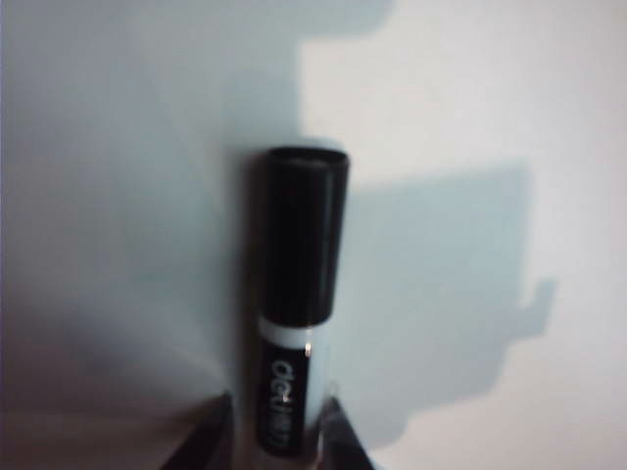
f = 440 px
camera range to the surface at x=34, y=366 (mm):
83
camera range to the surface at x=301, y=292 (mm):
80
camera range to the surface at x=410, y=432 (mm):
121
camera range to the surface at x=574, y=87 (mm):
92
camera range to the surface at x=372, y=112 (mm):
82
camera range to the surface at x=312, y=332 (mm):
84
